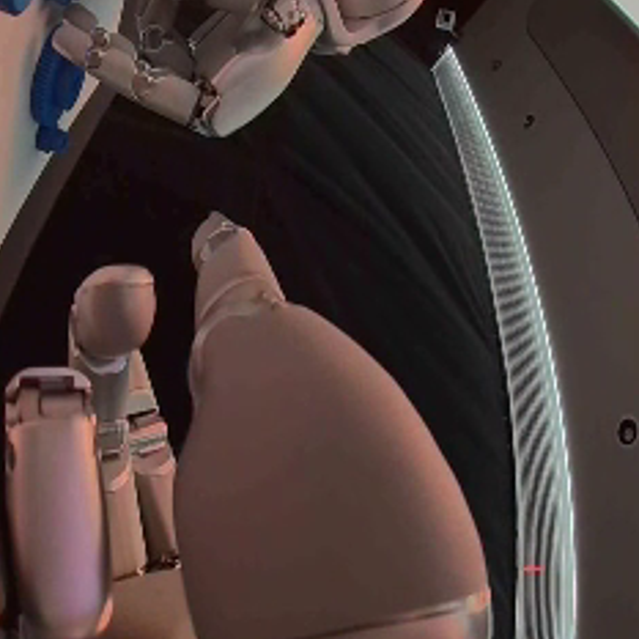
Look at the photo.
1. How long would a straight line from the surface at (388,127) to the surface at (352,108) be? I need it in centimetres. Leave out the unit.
23.7
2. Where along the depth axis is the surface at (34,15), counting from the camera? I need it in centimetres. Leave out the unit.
13.8
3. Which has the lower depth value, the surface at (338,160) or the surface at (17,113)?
surface at (17,113)
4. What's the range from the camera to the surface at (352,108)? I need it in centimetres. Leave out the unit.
144.5
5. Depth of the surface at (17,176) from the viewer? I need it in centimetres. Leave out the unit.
19.7
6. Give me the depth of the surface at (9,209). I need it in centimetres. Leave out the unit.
20.2
